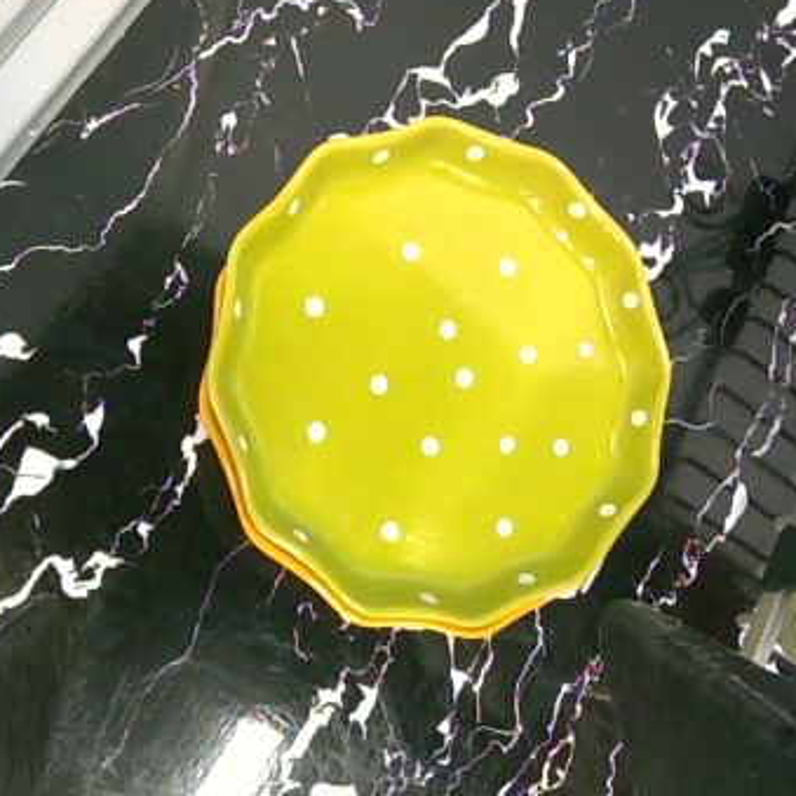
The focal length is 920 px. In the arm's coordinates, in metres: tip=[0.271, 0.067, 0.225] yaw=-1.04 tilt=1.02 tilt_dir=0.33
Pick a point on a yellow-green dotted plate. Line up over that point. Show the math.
Yellow-green dotted plate: at (435, 390)
Spot straight below the gripper: (173, 620)
Offset right in the picture ≈ 0.097 m
Offset up in the picture ≈ 0.092 m
Picture right, in the arm's axes = (cos(yaw), sin(yaw)) = (cos(-1.04), sin(-1.04)) = (0.506, -0.862)
Picture up, in the arm's axes = (-sin(yaw), cos(yaw)) = (0.862, 0.506)
Move = offset right × picture right + offset up × picture up = 0.097 × (0.506, -0.862) + 0.092 × (0.862, 0.506) = (0.128, -0.037) m
Target = tip + move = (0.271, 0.067) + (0.128, -0.037) = (0.399, 0.030) m
Distance to move = √(0.128² + (-0.037)²) = 0.133 m
Lined up to begin with (within 0.02 m)? 0.133 ≥ 0.02, so no
